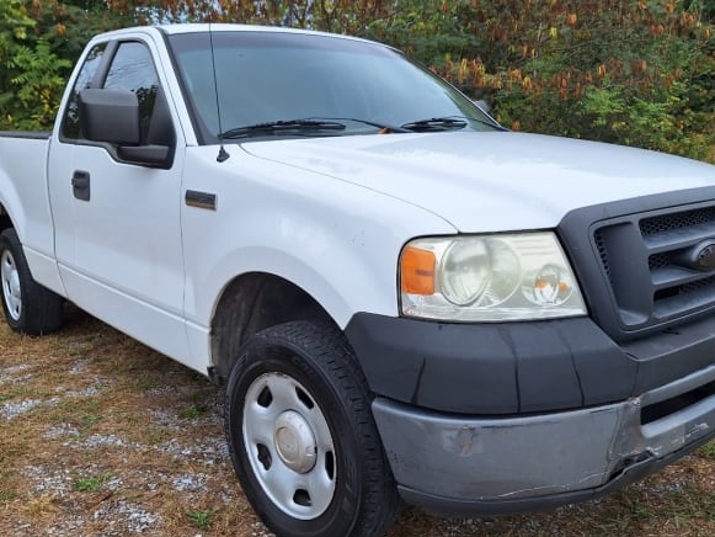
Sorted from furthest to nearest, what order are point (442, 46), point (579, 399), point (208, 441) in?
point (442, 46) → point (208, 441) → point (579, 399)

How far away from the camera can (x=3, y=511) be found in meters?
2.60

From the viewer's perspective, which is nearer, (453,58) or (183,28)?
(183,28)

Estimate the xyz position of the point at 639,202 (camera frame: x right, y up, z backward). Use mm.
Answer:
(805, 188, -2047)

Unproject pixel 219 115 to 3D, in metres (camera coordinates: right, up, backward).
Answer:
(-0.54, 0.60, -2.83)

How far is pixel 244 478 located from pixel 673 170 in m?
1.82

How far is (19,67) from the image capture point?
31.1ft

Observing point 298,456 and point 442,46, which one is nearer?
point 298,456

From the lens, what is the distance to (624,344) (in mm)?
1933

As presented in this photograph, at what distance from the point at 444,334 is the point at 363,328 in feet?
0.76

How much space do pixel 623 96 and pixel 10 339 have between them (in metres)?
9.74

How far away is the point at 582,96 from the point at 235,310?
9.15m

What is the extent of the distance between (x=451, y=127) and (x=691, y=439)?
1.72 meters

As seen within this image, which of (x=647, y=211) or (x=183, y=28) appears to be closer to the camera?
(x=647, y=211)

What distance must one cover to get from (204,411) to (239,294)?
1164 millimetres

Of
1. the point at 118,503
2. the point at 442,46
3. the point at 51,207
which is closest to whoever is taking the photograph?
the point at 118,503

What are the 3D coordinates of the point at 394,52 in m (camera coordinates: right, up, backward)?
(0.20, 1.17, -3.90)

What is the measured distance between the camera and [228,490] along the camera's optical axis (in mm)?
2758

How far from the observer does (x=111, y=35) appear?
366cm

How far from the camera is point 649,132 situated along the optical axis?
38.1 feet

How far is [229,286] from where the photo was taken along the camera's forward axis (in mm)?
2564

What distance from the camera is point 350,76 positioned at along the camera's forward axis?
3.27m

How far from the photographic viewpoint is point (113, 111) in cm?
265
